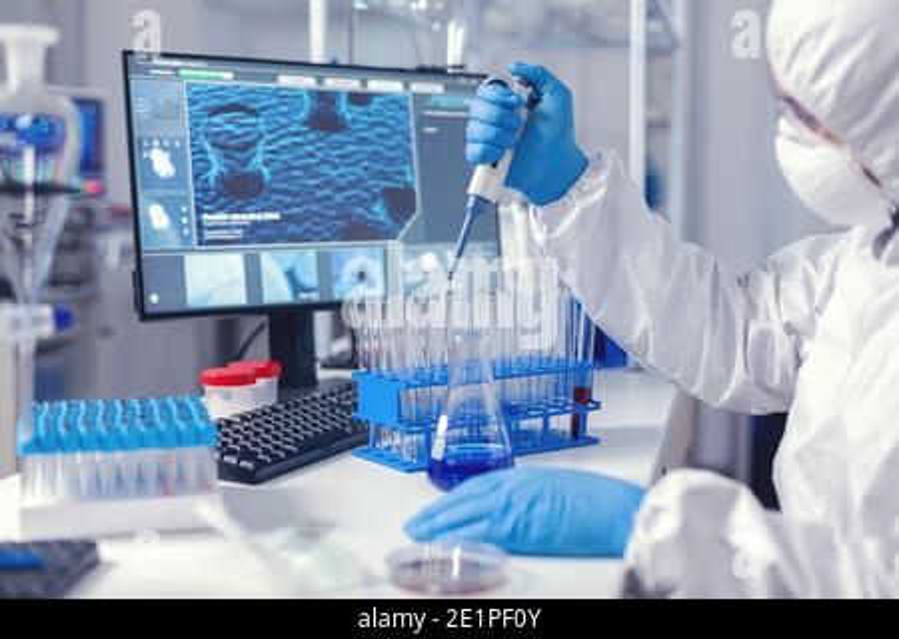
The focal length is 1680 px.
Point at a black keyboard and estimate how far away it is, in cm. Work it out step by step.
Position in the image: (288, 436)
Endpoints: (218, 460), (354, 410)
Size in the image = √((354 − 218)² + (460 − 410)²) = 145 px
Real size ≈ 16.4 cm
Depth = focal length × real size ÷ size in the image = 1680 × 16.4 ÷ 145 = 190.0 cm
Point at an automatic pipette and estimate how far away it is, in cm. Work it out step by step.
Position in the image: (490, 172)
Endpoints: (450, 280), (524, 84)
Size in the image = √((524 − 450)² + (280 − 84)²) = 210 px
Real size ≈ 24.5 cm
Depth = focal length × real size ÷ size in the image = 1680 × 24.5 ÷ 210 = 196.0 cm
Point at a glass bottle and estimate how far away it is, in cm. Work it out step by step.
Position in the image: (470, 418)
Endpoints: (462, 482), (476, 332)
Size in the image = √((476 − 462)² + (482 − 332)²) = 151 px
Real size ≈ 15.8 cm
Depth = focal length × real size ÷ size in the image = 1680 × 15.8 ÷ 151 = 175.8 cm
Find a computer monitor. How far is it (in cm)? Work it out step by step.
Position in the image: (292, 184)
Endpoints: (132, 192), (468, 172)
Size in the image = √((468 − 132)² + (192 − 172)²) = 337 px
Real size ≈ 44.5 cm
Depth = focal length × real size ÷ size in the image = 1680 × 44.5 ÷ 337 = 221.8 cm
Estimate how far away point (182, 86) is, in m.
2.12
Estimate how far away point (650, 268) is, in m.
2.10
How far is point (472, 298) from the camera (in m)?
1.92
